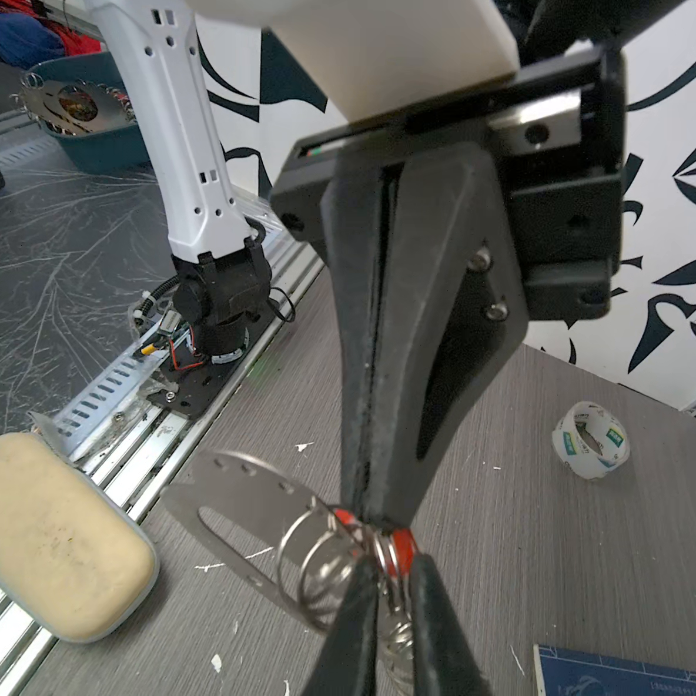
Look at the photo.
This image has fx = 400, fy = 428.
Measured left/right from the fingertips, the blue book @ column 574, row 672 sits 171 millimeters right.
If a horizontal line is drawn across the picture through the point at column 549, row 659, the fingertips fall above it.
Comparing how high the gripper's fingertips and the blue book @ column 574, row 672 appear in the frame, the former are higher.
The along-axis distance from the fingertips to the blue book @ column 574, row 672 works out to 142 millimeters.
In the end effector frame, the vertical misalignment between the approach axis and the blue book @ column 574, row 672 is 340 millimeters down.
